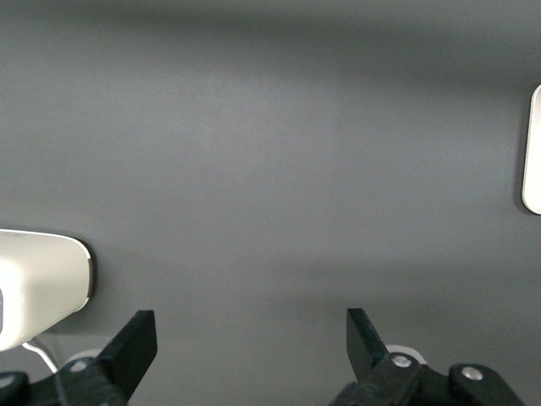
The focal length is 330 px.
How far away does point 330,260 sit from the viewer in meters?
0.560

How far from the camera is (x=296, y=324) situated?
1.873 ft

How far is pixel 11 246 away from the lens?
0.470 metres

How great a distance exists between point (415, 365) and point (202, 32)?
56.7 cm

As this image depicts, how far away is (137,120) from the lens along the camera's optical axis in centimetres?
54.6

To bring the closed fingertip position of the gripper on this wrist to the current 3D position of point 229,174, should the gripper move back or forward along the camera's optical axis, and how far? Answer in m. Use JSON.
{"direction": "forward", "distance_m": 0.387}

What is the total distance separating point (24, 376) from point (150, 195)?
47.6cm

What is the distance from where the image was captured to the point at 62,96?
54.6 centimetres

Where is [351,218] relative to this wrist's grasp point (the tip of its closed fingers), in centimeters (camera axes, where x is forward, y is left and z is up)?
(38.8, -14.2, 4.2)

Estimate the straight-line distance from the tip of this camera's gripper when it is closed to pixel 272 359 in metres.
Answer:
0.463

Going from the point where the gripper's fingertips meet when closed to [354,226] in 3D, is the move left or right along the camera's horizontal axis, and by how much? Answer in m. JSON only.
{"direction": "right", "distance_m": 0.148}

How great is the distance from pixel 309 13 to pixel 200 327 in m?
0.561

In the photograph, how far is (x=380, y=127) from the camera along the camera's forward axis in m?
0.538

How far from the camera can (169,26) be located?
0.532 meters

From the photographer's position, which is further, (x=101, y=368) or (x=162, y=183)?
(x=162, y=183)

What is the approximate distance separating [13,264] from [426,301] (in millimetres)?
621

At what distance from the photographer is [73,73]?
54.2 centimetres

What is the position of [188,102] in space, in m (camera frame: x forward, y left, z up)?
(0.542, 0.141, 0.172)

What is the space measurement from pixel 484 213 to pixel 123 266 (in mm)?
624

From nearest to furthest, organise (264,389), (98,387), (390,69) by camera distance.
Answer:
(98,387) < (390,69) < (264,389)

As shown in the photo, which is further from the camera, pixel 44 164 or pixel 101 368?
pixel 44 164

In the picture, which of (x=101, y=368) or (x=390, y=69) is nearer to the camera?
(x=101, y=368)

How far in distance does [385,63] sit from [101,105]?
476 mm

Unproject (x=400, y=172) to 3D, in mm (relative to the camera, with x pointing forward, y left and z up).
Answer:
(544, -212, 58)

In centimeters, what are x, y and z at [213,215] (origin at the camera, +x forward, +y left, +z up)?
(55.8, 10.1, -1.5)

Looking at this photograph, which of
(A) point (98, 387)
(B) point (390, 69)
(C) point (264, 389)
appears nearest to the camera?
(A) point (98, 387)

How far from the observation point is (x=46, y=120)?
21.66 inches
